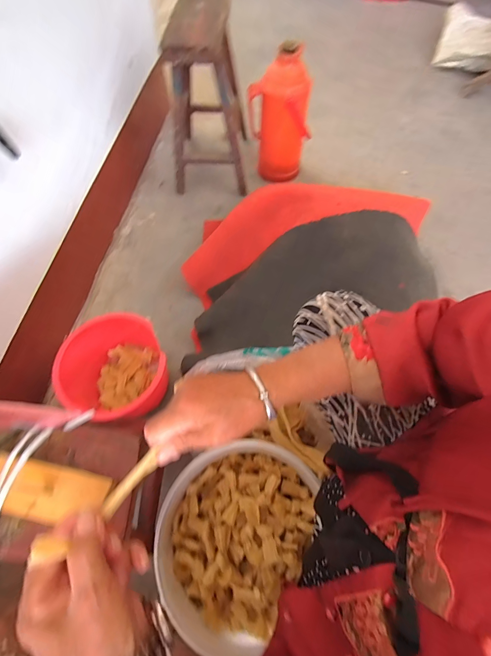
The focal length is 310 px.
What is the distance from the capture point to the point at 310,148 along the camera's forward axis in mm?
1151

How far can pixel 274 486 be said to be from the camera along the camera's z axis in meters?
0.494

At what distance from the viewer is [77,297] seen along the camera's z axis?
3.306 ft

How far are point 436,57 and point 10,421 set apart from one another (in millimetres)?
2262

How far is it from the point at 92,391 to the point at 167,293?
0.340 metres

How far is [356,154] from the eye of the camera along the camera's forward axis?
1.175 metres

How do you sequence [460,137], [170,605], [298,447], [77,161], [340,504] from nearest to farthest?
[340,504], [170,605], [298,447], [77,161], [460,137]

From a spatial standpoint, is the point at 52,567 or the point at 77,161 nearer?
the point at 52,567

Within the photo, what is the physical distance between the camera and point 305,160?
1146 mm

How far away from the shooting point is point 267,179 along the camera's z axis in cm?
115.5

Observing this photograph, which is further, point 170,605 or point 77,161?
point 77,161

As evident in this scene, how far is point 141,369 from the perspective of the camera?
76.1 cm

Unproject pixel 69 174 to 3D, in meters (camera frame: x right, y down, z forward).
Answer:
(-0.486, -0.422, 0.846)

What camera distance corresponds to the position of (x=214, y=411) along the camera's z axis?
27.2 cm

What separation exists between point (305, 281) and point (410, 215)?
422mm

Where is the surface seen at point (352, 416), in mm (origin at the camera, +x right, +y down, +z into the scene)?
(144, 119, 407)

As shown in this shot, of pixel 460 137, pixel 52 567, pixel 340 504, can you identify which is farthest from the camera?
pixel 460 137

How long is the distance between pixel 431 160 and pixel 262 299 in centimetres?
100.9

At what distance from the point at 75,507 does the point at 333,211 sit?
2.528 ft

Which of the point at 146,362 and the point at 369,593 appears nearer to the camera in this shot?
the point at 369,593

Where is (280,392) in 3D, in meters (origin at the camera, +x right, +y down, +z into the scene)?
(0.034, 0.062, 0.294)

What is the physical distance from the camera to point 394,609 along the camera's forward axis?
0.816 ft

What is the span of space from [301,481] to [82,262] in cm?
94.3
